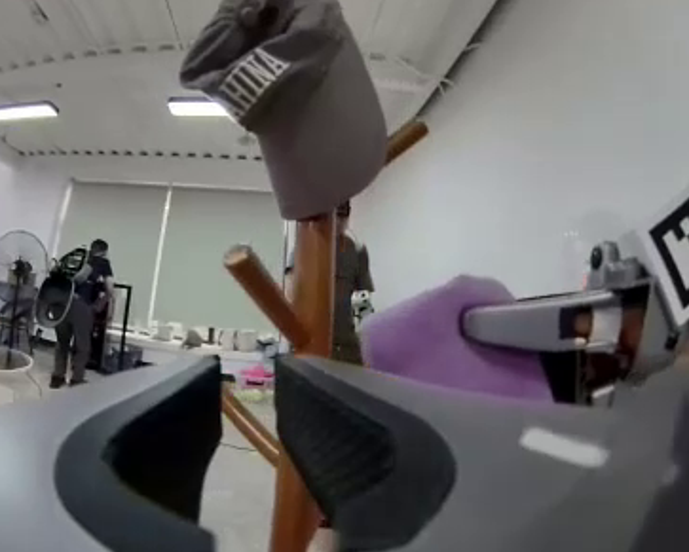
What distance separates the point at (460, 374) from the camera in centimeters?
21.0 centimetres

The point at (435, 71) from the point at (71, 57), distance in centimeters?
303.1 centimetres

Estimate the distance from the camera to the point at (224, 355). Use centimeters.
311.2 centimetres

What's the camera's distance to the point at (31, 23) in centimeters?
73.0 centimetres

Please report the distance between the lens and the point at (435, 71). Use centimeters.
186.7 centimetres

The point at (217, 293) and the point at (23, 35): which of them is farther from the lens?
the point at (217, 293)

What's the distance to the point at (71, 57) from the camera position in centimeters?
119.5 centimetres

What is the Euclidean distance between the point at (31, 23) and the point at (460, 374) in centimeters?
299.5 centimetres

